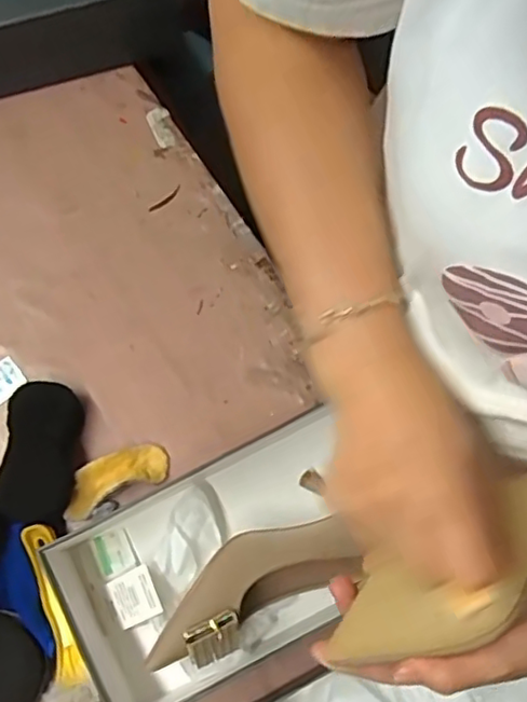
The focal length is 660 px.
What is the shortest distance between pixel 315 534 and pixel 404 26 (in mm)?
388

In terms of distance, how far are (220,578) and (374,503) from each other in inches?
9.25

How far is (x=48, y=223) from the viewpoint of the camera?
68.2 cm

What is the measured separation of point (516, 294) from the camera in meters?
0.26

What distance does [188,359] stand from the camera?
0.64 metres

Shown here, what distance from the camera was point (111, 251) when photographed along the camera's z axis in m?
0.67

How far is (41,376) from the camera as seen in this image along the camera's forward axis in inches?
24.61

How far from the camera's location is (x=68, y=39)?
0.66m

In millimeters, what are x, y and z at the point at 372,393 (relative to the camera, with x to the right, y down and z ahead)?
(53, 24, 337)

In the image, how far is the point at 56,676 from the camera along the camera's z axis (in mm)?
530

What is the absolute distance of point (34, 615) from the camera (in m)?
0.54

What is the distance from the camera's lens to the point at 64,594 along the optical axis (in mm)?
547

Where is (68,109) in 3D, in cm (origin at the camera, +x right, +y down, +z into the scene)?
(-21.5, -25.5, 71.8)

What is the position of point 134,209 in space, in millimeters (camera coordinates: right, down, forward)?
(-137, -141, 683)
